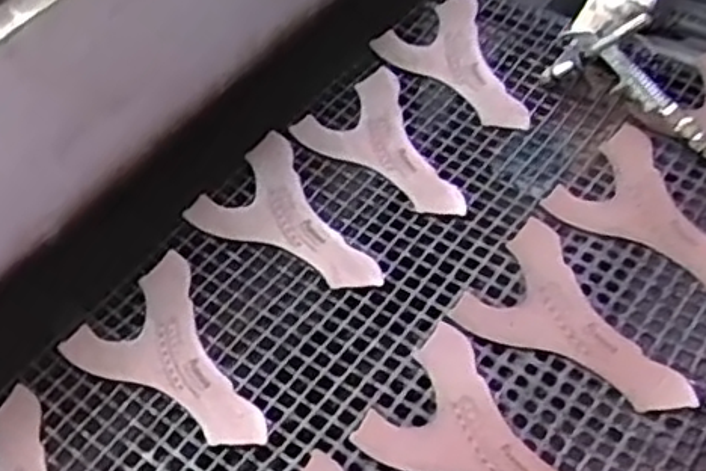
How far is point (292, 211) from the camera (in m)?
0.89
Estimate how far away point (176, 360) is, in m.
0.80
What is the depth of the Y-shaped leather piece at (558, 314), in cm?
80.2
